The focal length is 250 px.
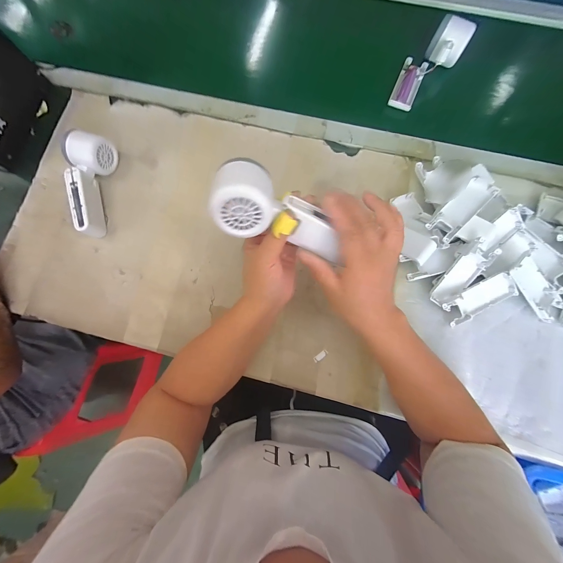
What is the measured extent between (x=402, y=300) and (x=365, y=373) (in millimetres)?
123

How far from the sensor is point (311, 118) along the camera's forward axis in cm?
43.7

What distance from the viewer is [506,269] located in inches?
13.66

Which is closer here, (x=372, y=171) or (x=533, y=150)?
(x=372, y=171)

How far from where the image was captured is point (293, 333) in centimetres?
37.2

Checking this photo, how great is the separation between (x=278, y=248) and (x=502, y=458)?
0.30 meters

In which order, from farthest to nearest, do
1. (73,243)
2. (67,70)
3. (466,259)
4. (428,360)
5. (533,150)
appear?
1. (533,150)
2. (67,70)
3. (73,243)
4. (466,259)
5. (428,360)

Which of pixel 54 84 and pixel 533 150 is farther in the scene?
pixel 533 150

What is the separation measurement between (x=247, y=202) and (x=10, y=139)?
0.50m

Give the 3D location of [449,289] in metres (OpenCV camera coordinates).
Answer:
(0.243, 0.012, 0.362)

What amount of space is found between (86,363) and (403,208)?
736mm

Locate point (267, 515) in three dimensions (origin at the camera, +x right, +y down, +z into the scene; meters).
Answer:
(-0.012, 0.199, 0.213)

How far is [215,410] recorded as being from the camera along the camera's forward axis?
47.6 centimetres

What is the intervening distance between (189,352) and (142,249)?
0.20 m

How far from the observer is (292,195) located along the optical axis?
25.1 cm

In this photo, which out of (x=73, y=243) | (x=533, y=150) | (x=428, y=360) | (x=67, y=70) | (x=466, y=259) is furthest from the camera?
(x=533, y=150)

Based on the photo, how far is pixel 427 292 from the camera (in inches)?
14.51

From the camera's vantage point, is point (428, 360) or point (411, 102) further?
point (411, 102)

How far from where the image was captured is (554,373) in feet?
1.15

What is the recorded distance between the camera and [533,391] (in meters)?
0.35

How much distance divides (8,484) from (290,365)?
59.96 inches

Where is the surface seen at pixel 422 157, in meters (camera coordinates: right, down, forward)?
(0.232, -0.205, 0.413)

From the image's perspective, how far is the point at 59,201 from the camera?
423 millimetres
